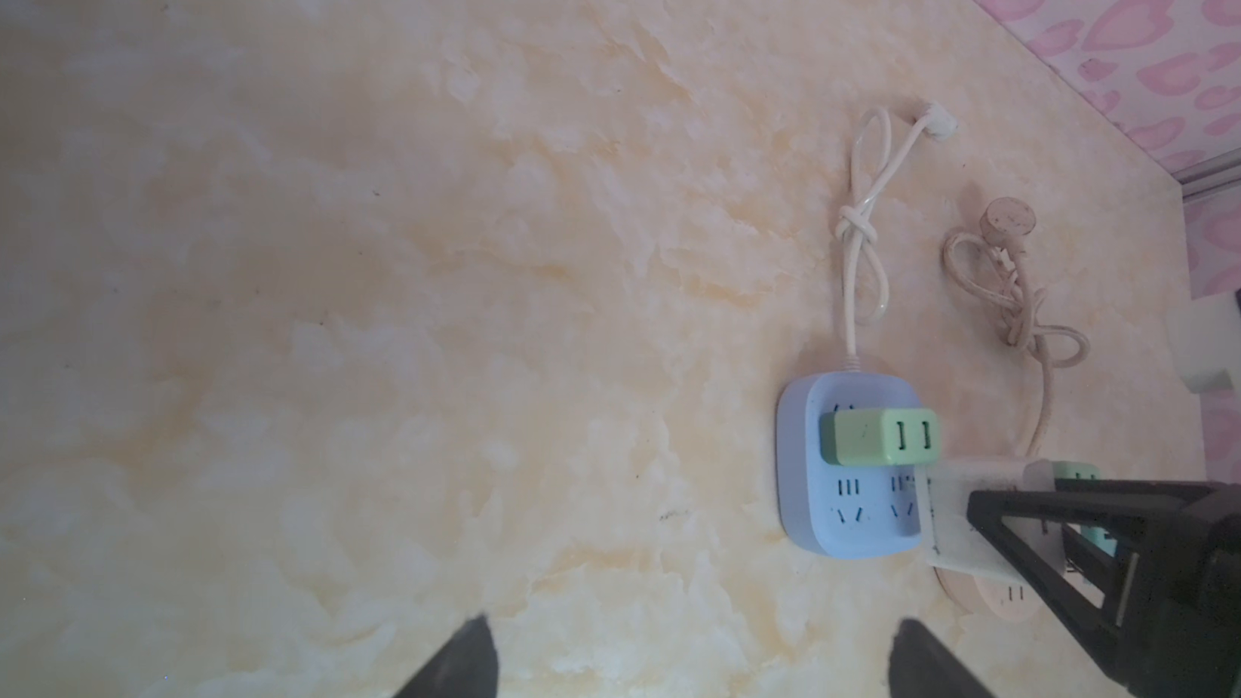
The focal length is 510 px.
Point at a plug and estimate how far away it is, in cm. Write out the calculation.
Location: (870, 438)
Edge pixels: (821, 439), (939, 436)
Span in pixels = sqrt((939 - 821)**2 + (439 - 436)**2) = 118 px
Physical span ~ 5.8 cm
Depth = focal length * physical span / span in pixels = 510 * 5.8 / 118 = 25.1 cm
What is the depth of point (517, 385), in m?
0.237
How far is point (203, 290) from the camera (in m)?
0.189
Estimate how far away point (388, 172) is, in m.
0.224
